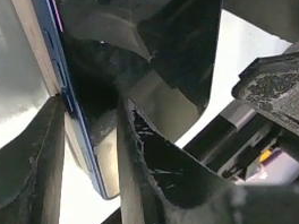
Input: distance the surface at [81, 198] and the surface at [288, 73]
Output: 13.4 cm.
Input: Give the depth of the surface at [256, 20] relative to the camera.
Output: 19.5 cm.
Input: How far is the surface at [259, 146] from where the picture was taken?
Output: 36.9 cm.
